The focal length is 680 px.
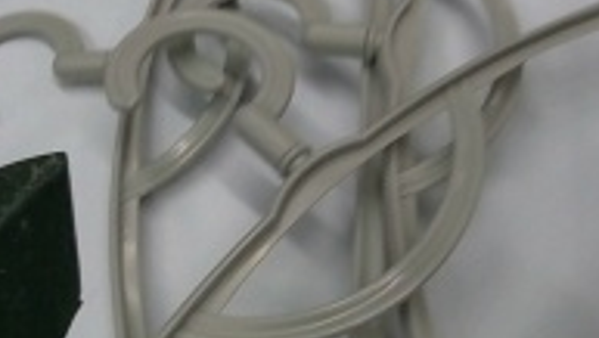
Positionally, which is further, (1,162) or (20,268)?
(1,162)

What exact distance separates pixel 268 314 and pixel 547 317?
0.286ft

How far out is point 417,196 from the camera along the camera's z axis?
0.230 meters

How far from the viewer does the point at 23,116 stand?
0.873 ft

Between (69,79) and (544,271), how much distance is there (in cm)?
19.1

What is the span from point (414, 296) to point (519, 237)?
0.145ft

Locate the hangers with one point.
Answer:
(383, 79)

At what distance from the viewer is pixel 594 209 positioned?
228 mm

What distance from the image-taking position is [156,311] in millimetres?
222

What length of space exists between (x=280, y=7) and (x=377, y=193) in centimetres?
10.2

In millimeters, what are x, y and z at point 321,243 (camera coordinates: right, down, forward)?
(7, 25, 229)

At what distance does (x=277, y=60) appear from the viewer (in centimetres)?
26.0

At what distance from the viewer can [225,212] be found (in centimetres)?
23.8

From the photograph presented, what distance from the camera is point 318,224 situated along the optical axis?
23.3 cm

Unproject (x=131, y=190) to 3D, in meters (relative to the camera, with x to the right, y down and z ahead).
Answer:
(-0.059, 0.007, 0.236)

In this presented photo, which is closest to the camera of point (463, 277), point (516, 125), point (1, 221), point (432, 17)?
point (1, 221)

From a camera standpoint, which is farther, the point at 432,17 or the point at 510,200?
the point at 432,17

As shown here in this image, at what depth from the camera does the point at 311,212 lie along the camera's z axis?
235 mm
